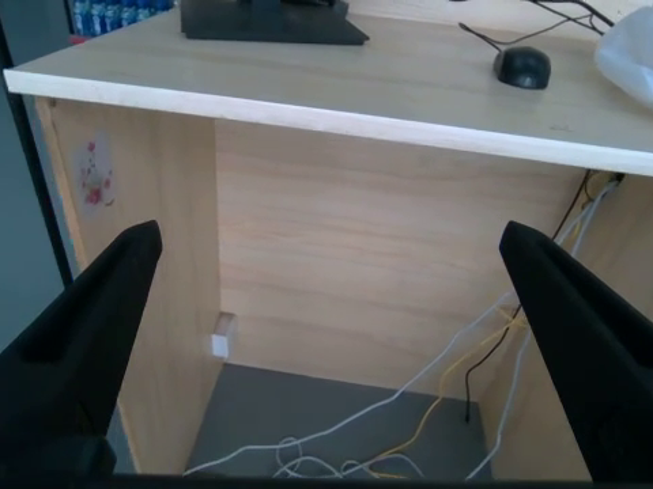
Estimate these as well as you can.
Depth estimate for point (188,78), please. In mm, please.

365 mm, roughly.

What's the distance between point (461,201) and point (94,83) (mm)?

I get 715 mm.

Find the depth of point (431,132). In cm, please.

About 33.2 cm.

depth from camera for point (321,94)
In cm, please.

Close to 36.6 cm.

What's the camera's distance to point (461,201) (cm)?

That's 89.2 cm.

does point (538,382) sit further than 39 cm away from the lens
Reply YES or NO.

YES.

